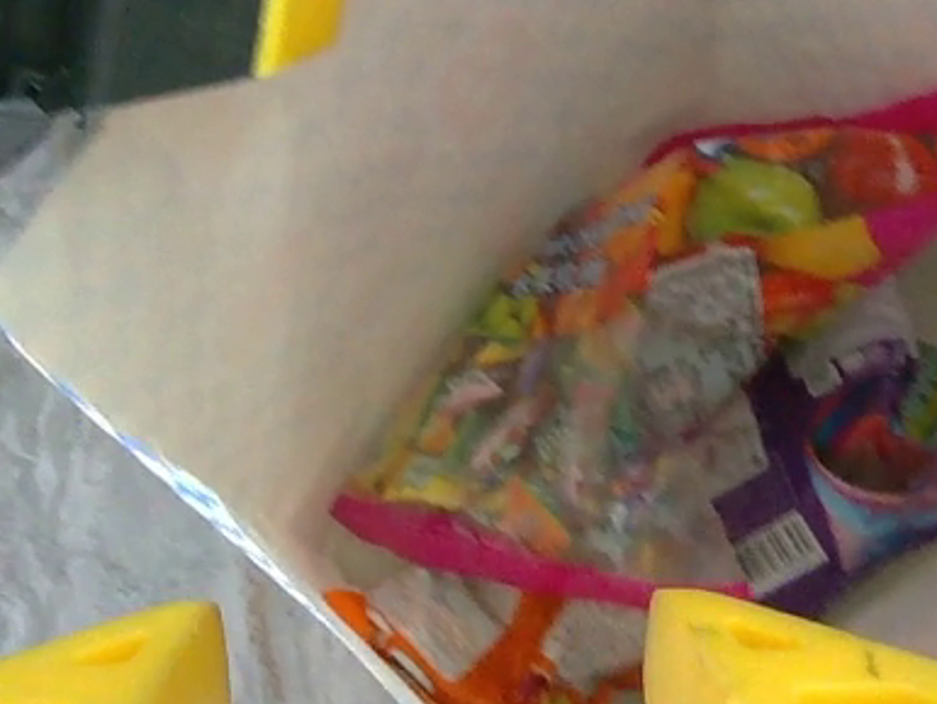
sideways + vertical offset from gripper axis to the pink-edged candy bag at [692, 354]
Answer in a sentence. The alignment correction needed for the pink-edged candy bag at [692, 354] in the tool frame is 10 centimetres to the right and 10 centimetres down.
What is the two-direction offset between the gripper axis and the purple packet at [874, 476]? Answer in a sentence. To line the gripper up with the purple packet at [874, 476] in its own frame, it should move 15 centimetres to the right and 12 centimetres down.
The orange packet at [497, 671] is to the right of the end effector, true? Yes
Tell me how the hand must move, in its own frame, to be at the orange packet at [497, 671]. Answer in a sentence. Measured from the fingertips in the end effector's frame, the orange packet at [497, 671] lies 3 centimetres to the right, 21 centimetres down and 19 centimetres forward.
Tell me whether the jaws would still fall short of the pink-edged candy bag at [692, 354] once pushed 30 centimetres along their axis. No
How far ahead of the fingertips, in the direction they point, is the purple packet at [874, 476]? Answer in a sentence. Along where the gripper points, the separation between its tips and the purple packet at [874, 476] is 19 centimetres.
